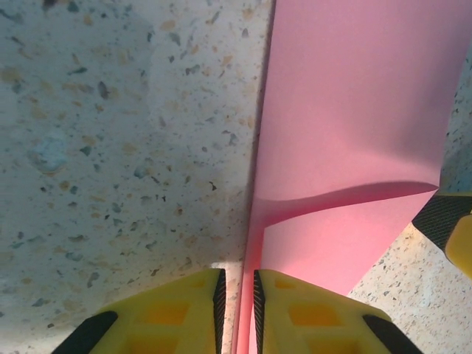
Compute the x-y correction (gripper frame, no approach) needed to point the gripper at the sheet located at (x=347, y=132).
39 millimetres right; 40 millimetres up
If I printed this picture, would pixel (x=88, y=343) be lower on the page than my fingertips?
yes
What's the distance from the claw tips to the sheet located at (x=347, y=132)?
about 65 millimetres
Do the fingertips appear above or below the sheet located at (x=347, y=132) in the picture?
below
